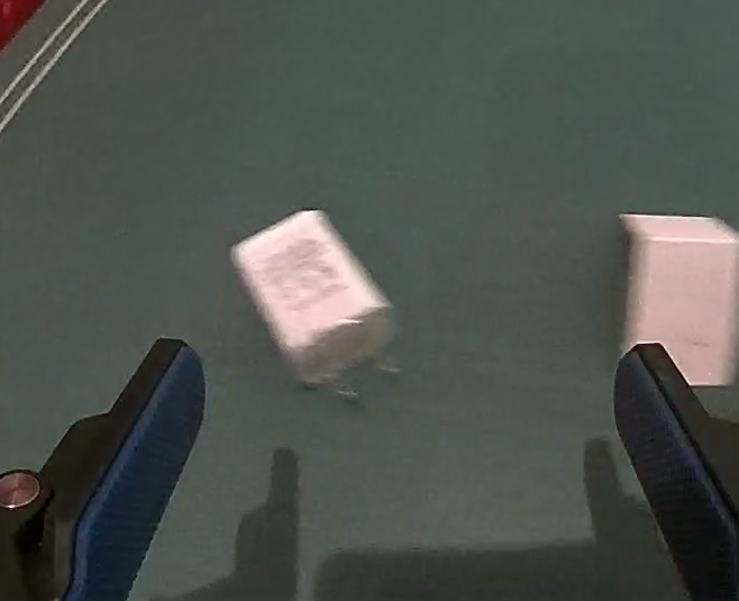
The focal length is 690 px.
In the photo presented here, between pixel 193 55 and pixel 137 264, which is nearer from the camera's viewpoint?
pixel 137 264

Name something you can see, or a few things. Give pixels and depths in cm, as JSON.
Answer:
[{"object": "white box", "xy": [687, 296], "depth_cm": 16.9}, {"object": "white charger", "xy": [311, 296], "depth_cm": 18.6}, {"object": "green table", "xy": [517, 35], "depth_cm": 26.4}]

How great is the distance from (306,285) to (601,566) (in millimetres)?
107

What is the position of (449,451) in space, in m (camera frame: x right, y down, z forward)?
(0.021, 0.040, 0.179)

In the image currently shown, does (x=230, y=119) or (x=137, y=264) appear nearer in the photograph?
(x=137, y=264)

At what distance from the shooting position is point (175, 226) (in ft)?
0.775

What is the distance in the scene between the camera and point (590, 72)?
24.5cm

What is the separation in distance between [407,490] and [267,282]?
6.8cm

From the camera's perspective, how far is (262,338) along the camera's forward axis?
20.7 cm

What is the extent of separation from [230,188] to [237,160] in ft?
0.046

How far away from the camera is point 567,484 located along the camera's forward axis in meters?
0.168

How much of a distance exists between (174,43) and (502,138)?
0.540ft

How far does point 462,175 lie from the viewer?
22.8 cm

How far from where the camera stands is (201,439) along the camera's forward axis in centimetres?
19.1

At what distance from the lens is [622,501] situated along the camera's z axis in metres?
0.163

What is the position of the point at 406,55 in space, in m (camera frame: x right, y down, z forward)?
(0.015, -0.098, 0.267)

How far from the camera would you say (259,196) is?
238 millimetres

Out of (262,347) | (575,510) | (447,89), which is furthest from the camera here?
(447,89)
